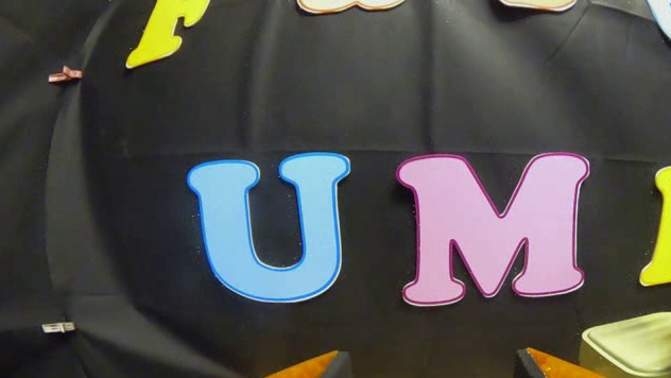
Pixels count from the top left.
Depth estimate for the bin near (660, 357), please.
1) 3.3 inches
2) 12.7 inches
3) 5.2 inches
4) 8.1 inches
4
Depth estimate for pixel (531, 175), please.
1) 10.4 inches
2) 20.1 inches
2
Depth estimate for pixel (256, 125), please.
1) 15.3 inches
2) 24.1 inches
2
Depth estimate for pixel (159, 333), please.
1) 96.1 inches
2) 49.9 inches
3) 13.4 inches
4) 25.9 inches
4
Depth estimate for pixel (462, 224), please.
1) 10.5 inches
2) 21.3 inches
2
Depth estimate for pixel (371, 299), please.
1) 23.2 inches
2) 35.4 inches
1
